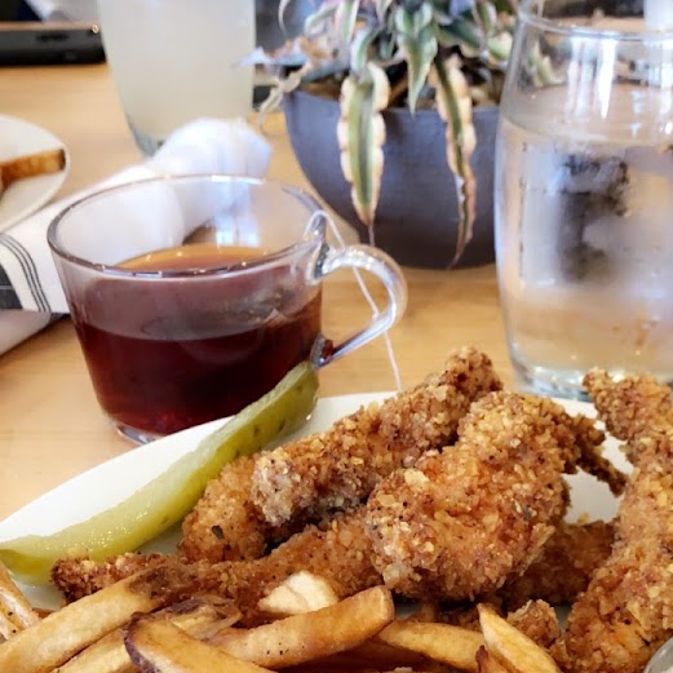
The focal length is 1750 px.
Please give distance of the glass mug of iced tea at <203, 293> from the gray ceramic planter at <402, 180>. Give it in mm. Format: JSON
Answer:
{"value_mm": 110}
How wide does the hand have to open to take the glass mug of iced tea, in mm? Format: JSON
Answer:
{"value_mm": 100}
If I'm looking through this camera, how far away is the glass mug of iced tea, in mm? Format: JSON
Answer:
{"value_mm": 507}
